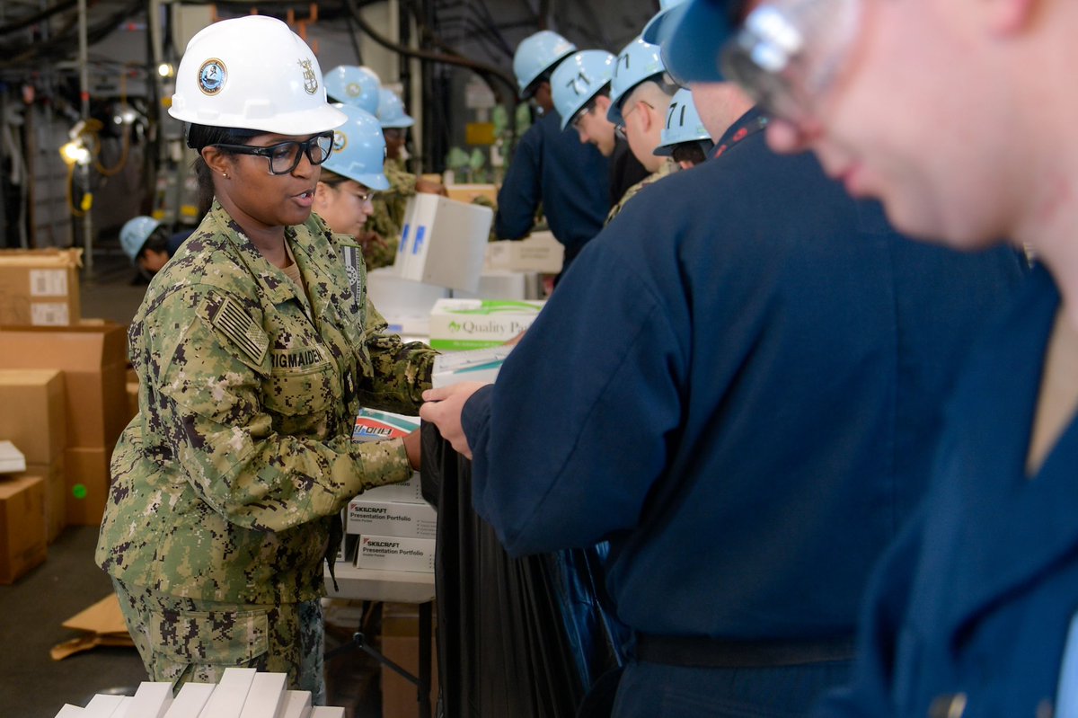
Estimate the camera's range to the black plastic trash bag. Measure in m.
2.45
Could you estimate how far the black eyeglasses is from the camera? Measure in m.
2.55
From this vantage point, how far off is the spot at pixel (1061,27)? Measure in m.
1.33
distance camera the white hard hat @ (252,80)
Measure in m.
2.55
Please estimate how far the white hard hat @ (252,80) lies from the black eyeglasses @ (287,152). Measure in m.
0.13
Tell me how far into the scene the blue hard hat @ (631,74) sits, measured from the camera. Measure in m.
3.56
